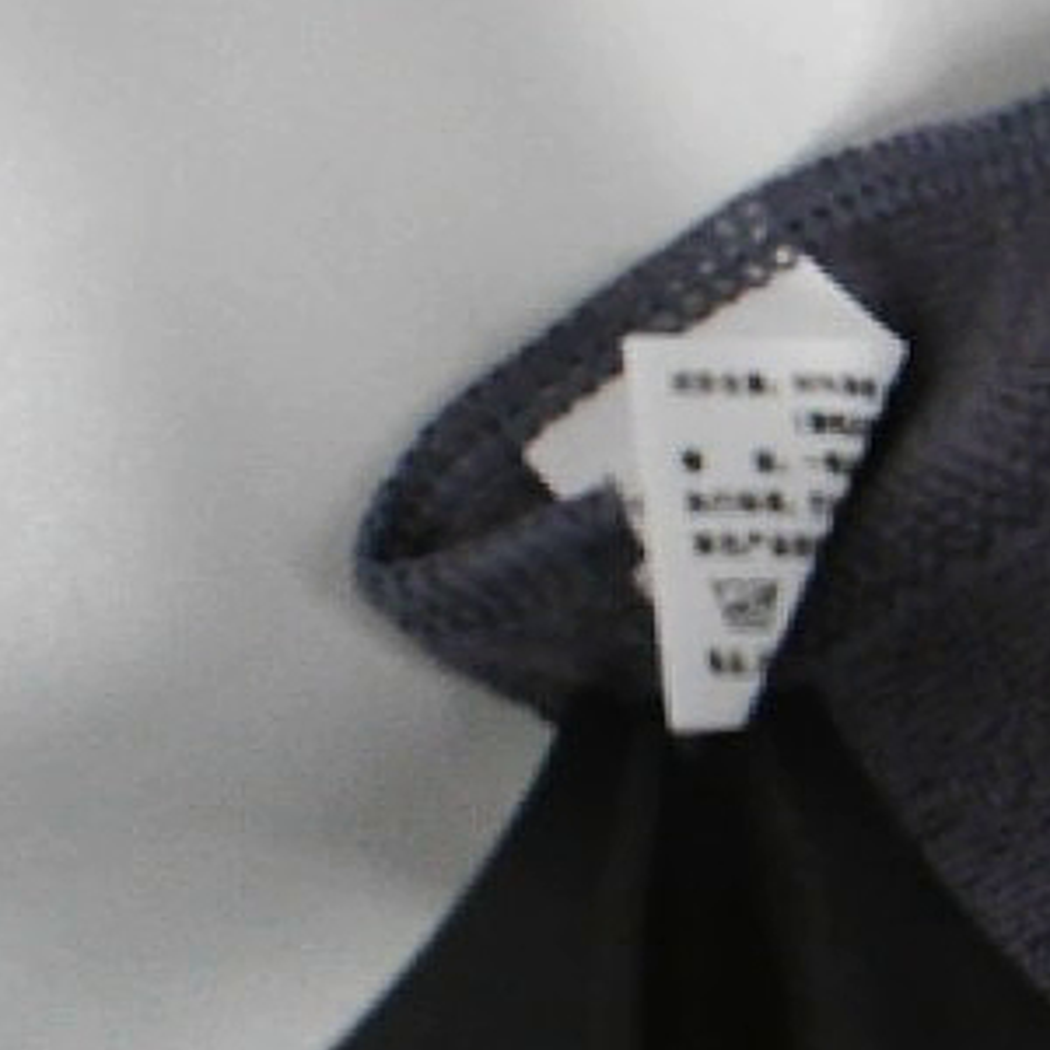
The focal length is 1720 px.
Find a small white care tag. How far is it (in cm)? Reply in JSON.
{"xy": [747, 512], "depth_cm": 11.4}
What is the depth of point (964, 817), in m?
0.125
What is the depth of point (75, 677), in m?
0.115
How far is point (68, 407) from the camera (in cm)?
11.4
